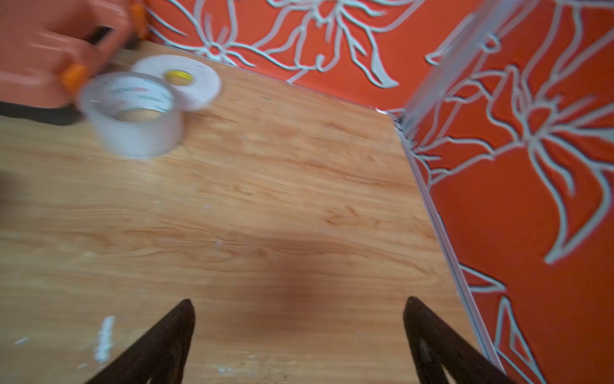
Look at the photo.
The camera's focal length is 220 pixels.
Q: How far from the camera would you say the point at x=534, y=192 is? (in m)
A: approx. 0.300 m
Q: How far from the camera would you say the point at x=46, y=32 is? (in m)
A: approx. 0.238 m
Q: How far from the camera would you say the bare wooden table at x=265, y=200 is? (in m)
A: approx. 0.274 m
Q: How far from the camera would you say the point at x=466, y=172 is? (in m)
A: approx. 0.394 m
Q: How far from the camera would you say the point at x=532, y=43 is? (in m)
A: approx. 0.329 m
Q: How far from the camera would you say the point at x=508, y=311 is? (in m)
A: approx. 0.304 m
